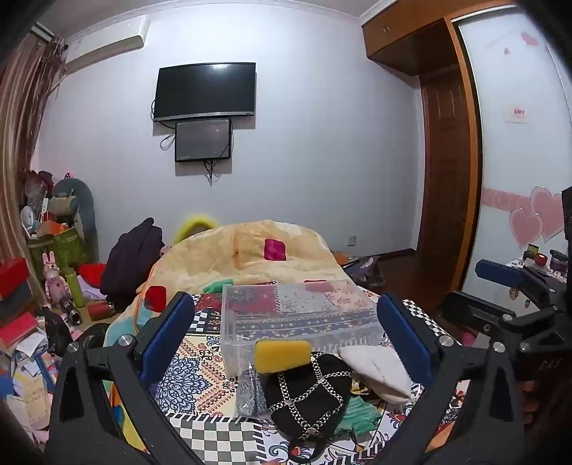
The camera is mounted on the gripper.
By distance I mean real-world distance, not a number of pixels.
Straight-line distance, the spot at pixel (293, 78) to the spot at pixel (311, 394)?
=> 184.8 cm
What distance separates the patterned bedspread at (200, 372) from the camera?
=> 25.6 cm
